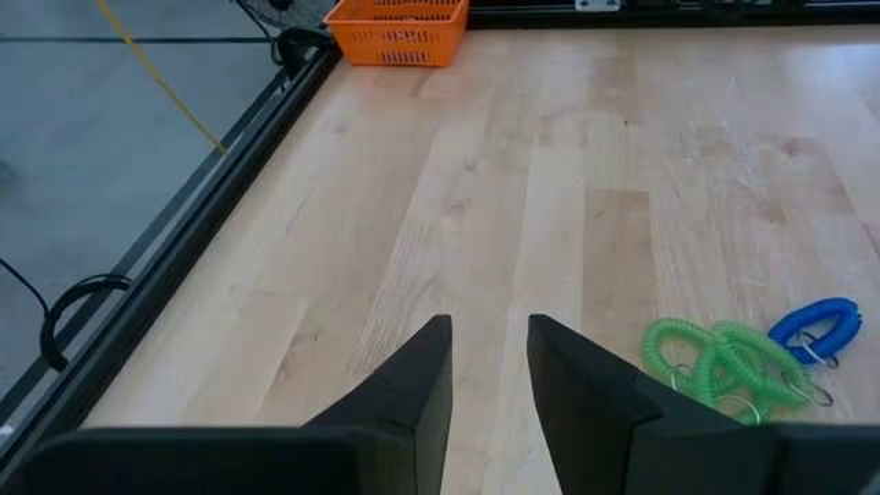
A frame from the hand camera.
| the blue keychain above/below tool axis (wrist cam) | down: 8.4 cm |
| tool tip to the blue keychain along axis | 12.2 cm |
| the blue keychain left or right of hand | right |
